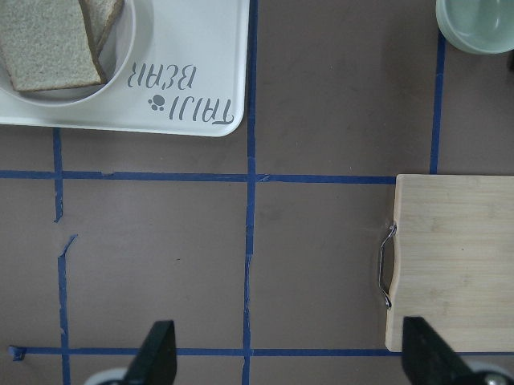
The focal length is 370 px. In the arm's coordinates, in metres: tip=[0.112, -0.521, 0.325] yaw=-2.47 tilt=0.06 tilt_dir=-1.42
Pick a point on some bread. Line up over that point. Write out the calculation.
Bread: pixel (46, 46)
Where the gripper would land: (260, 222)
Offset right in the image: about -0.239 m
Offset up in the image: about 0.214 m
Image right, in the arm's axes = (cos(yaw), sin(yaw)) = (cos(-2.47), sin(-2.47)) = (-0.783, -0.622)
Image up, in the arm's axes = (-sin(yaw), cos(yaw)) = (0.622, -0.783)
Move = offset right * image right + offset up * image up = -0.239 * (-0.783, -0.622) + 0.214 * (0.622, -0.783) = (0.320, -0.019) m
Goal = tip + move = (0.112, -0.521) + (0.320, -0.019) = (0.432, -0.540) m
Length of the move = sqrt(0.320^2 + (-0.019)^2) = 0.321 m
Lined up to begin with (within 0.02 m)? 0.321 >= 0.02, so no
